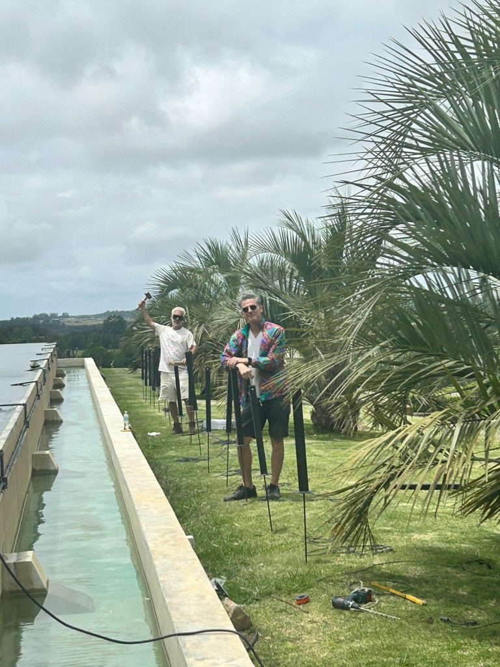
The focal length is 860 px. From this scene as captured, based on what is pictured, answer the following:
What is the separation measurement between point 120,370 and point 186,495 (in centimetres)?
2440

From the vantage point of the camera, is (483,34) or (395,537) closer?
(483,34)

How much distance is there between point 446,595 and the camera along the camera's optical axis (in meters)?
4.60

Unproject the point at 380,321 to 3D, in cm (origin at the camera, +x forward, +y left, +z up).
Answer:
(465, -70, 6)

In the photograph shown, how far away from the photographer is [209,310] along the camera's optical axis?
60.3 feet

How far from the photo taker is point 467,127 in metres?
4.71

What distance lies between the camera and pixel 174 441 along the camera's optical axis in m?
11.4

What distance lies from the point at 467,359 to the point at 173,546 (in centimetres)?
192

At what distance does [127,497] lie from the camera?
6766mm

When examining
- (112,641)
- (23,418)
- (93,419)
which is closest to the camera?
(112,641)

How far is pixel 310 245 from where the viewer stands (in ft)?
42.0

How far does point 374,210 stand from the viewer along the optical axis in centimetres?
488

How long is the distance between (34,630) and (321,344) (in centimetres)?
227

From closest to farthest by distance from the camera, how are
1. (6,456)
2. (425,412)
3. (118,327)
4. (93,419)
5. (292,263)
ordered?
1. (425,412)
2. (6,456)
3. (292,263)
4. (93,419)
5. (118,327)

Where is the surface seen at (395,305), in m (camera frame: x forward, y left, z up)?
(4.36, -0.73, 0.14)

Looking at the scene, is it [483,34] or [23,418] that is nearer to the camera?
[483,34]

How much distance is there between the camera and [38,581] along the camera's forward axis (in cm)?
501

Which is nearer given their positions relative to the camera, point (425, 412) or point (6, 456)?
point (425, 412)

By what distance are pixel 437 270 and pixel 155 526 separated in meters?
2.30

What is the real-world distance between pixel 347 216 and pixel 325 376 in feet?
22.7

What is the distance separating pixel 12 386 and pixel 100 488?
9.06ft

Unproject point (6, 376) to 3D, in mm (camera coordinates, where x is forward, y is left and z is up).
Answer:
(12750, 3602, -640)

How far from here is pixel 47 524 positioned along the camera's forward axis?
22.9 feet
